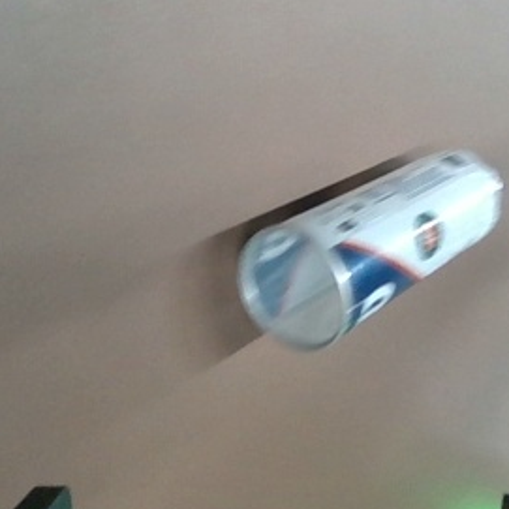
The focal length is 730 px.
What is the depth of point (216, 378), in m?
0.424
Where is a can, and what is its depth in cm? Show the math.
Position in the image: (374, 248)
Opposite edges: (349, 192), (395, 295)
Apparent size = √((395 - 349)² + (295 - 192)²) = 113 px
Physical size ≈ 6.8 cm
Distance from the camera = focal length · physical size / apparent size = 730 · 6.8 / 113 = 43.9 cm
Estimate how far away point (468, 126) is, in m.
0.634
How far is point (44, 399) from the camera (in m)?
0.331
